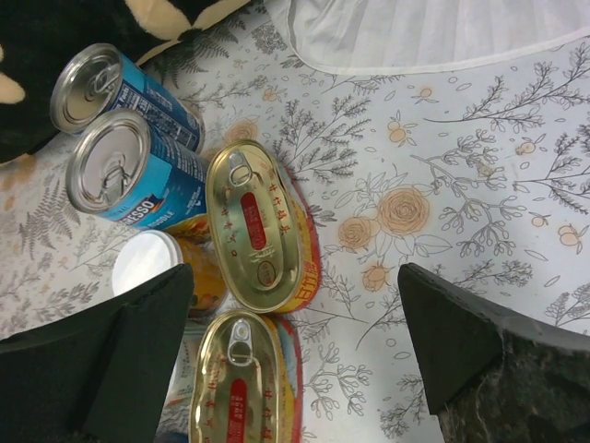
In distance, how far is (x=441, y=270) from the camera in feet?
0.843

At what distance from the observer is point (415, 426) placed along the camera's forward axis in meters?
0.239

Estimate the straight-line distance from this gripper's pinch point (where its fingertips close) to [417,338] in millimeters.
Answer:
53

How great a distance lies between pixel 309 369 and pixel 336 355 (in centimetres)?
2.4

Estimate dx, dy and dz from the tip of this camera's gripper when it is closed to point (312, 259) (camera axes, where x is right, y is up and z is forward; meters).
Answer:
(0.012, -0.007, 0.121)

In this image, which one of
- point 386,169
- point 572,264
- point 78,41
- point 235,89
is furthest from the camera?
point 235,89

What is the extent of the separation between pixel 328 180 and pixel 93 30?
0.245 metres

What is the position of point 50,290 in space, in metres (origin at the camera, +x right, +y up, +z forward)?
(-0.296, -0.077, 0.426)

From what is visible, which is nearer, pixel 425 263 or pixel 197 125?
pixel 425 263

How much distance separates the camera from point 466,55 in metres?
0.289

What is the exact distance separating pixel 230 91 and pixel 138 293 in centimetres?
32.7

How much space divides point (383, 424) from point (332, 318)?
0.260 ft

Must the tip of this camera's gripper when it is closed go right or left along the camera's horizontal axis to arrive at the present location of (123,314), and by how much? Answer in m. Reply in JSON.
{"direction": "left", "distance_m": 0.044}

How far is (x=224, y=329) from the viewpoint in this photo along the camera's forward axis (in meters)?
0.268

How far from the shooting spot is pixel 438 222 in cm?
26.6

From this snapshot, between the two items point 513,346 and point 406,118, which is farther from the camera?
point 406,118

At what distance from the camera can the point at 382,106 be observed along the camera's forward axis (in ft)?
1.015

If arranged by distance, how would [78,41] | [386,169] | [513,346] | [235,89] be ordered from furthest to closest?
[235,89]
[78,41]
[386,169]
[513,346]

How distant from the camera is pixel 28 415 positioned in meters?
0.061

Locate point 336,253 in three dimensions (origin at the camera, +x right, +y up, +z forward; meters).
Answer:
(0.031, -0.022, 0.293)

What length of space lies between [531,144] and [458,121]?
54mm

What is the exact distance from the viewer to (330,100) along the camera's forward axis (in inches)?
13.12

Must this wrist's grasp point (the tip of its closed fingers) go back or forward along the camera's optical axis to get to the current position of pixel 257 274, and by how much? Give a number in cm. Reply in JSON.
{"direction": "forward", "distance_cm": 12.1}

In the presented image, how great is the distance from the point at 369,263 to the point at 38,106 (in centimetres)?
38.0

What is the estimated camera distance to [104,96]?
11.58 inches

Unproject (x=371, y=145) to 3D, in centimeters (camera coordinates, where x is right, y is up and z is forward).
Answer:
(6.2, 6.8, 30.4)
